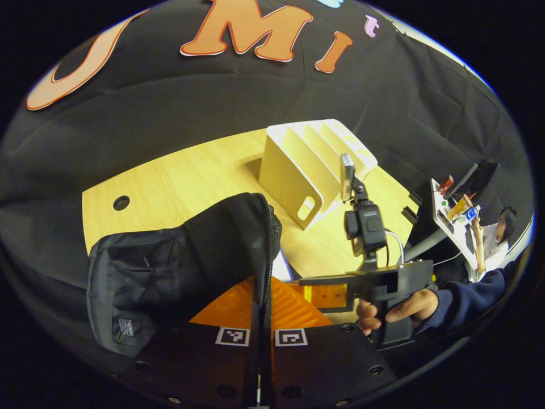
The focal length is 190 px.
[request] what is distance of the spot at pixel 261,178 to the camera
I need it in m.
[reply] About 0.537 meters.
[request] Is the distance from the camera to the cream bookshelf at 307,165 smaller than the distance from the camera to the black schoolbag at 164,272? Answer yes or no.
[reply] No
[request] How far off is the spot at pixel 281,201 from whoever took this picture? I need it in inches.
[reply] Its depth is about 20.2 inches.
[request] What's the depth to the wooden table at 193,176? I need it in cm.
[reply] 52.3 centimeters, roughly.
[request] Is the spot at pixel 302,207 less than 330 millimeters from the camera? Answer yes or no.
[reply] No
